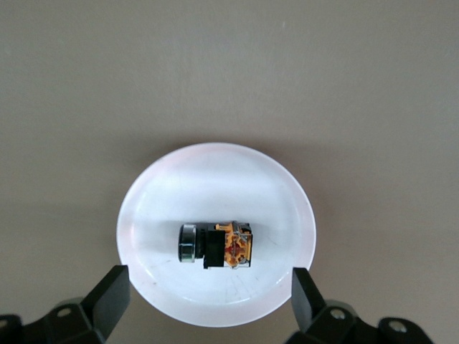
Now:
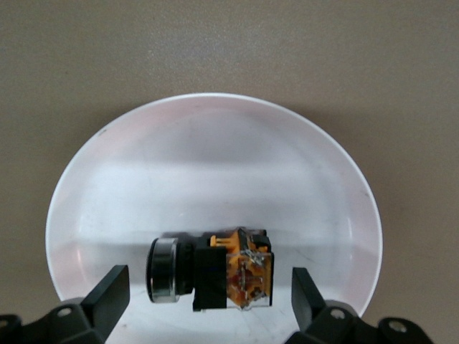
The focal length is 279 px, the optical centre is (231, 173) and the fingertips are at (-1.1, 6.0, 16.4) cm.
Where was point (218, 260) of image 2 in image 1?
[220, 237]
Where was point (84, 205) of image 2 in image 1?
[139, 202]
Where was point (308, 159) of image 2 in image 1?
[275, 182]
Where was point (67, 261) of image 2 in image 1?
[126, 237]
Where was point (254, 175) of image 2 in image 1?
[243, 189]
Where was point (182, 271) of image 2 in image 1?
[199, 243]
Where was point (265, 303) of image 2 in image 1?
[246, 265]
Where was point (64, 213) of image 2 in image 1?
[128, 207]
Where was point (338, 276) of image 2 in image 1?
[291, 254]
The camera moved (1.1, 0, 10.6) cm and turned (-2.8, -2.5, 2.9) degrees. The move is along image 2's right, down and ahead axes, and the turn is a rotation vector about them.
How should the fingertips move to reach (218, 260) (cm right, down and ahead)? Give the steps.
Same point in image 1: (220, 237)
Lens distortion: small
Without the rotation = (220, 237) rotated by (2.8, 2.5, -2.9) degrees = (235, 223)
Shift in y = 223 − 260 = -37 px
Pixels from centre = 223 − 173 = 50 px
Depth = (focal length × move down − pixels from centre × move ahead) ÷ shift = (279 × 0 − 50 × 10.6) ÷ (-37) = (0 − 530) ÷ (-37) = -530 ÷ (-37) = 14.3 cm
Right of the camera = (x − centre x) × depth ÷ focal length = (218 − 231) × 14.3 ÷ 279 = -0.7 cm
Down from the camera = (y − centre y) × depth ÷ focal length = (260 − 173) × 14.3 ÷ 279 = 4.5 cm
Offset = (right, down, depth) − fingertips = (-0.7, 4.5, 14.3) − (-1.1, 6.0, 16.4) = (0.4, -1.5, -2.1) cm
Would the fingertips close on that exact spot? maybe
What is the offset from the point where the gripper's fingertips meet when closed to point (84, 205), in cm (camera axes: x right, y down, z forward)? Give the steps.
Same point in image 1: (139, 202)
Lens distortion: small
Without the rotation = (139, 202) rotated by (2.8, 2.5, -2.9) degrees = (154, 192)
Shift in x = 154 − 84 = 70 px
Pixels from centre = 154 − 231 = -77 px
Depth = (focal length × move right − pixels from centre × move ahead) ÷ shift = (279 × 1.1 − (-77) × 10.6) ÷ 70 = (306.9 − (-816.2)) ÷ 70 = 1123.1 ÷ 70 = 16.0 cm
Right of the camera = (x − centre x) × depth ÷ focal length = (84 − 231) × 16.0 ÷ 279 = -8.4 cm
Down from the camera = (y − centre y) × depth ÷ focal length = (205 − 173) × 16.0 ÷ 279 = 1.8 cm
Offset = (right, down, depth) − fingertips = (-8.4, 1.8, 16.0) − (-1.1, 6.0, 16.4) = (-7.3, -4.2, -0.4) cm
Would the fingertips close on that exact spot? no
